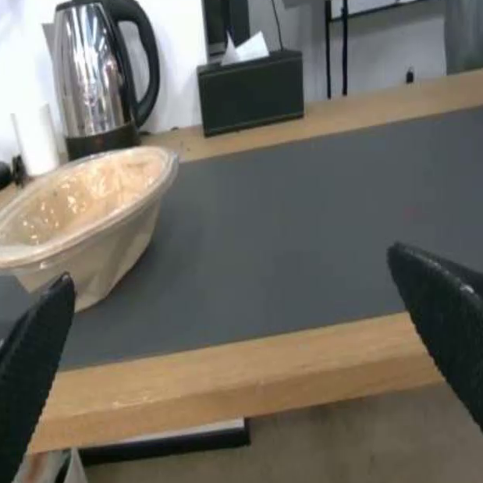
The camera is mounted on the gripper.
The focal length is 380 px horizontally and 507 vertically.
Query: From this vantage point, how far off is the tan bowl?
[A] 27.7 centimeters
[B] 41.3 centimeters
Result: [A]
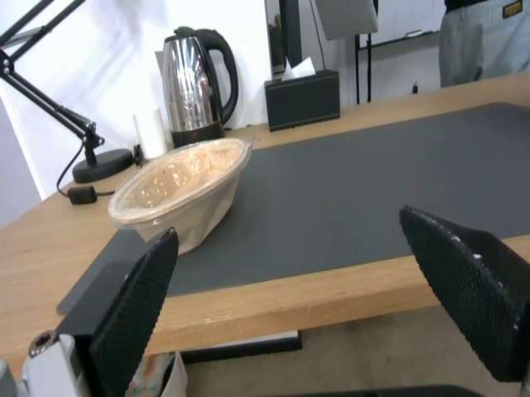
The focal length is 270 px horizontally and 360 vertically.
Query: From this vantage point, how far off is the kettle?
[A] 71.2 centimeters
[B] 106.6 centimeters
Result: [A]
